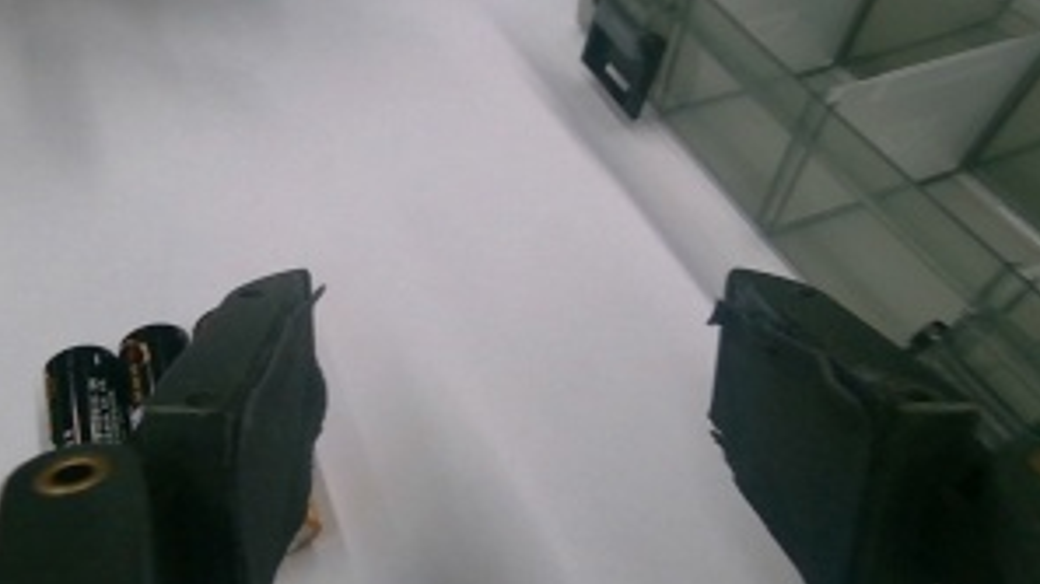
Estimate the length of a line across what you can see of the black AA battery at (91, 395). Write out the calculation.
Real size ~ 1.4 cm
Opposite edges: (47, 398), (123, 393)
Size in the image = sqrt((123 - 47)**2 + (398 - 393)**2) = 76 px
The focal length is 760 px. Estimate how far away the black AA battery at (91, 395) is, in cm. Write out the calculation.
Distance = focal length * real size / size in the image = 760 * 1.4 / 76 = 14.0 cm
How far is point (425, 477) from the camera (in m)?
0.15
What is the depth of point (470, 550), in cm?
13.8
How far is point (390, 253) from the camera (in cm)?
18.1
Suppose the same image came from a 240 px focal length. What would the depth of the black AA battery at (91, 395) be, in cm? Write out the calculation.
Distance = focal length * real size / size in the image = 240 * 1.4 / 76 = 4.4 cm
